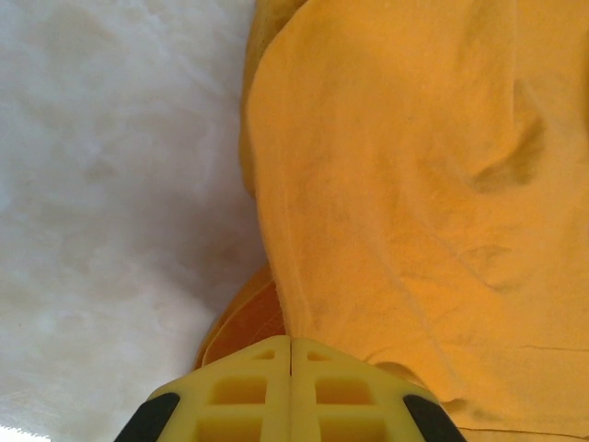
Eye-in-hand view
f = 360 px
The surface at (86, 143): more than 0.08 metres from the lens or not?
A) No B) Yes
B) Yes
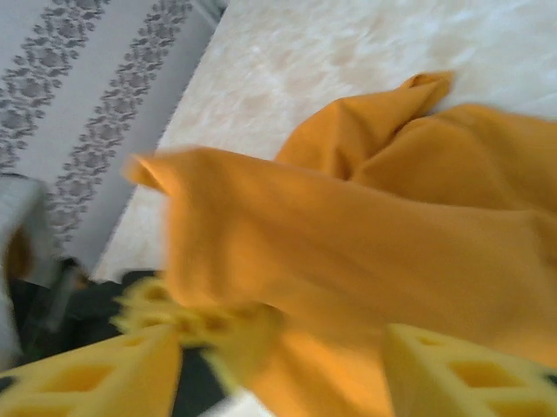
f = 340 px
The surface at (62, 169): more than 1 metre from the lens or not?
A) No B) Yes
A) No
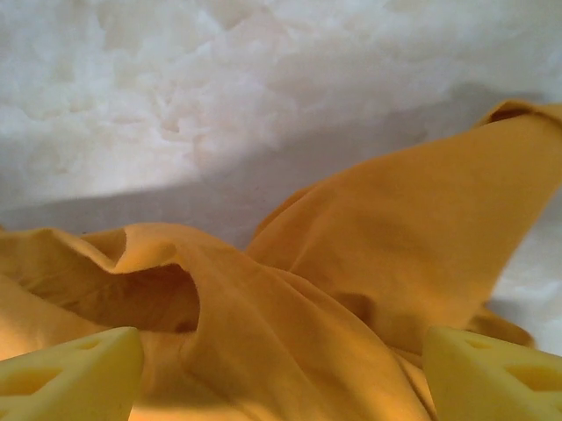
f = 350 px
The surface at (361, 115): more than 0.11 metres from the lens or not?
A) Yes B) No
A) Yes
